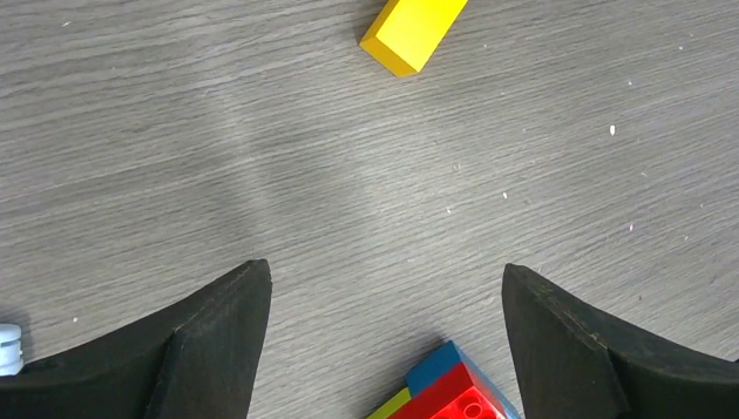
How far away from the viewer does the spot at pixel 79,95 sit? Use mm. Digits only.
202
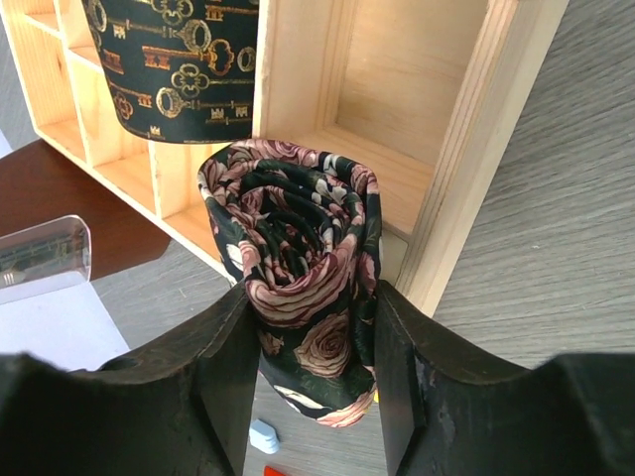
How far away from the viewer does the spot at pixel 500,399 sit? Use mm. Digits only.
45
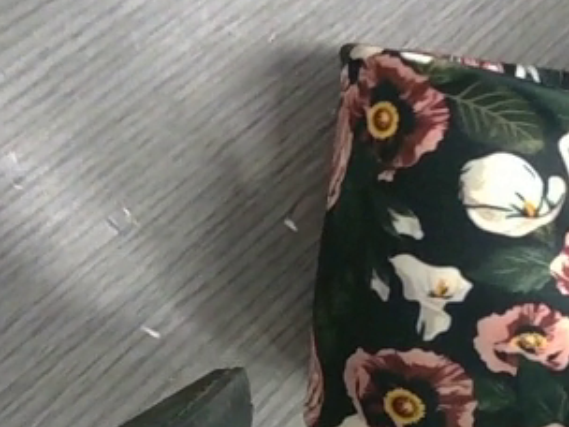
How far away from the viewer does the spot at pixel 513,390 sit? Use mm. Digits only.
128
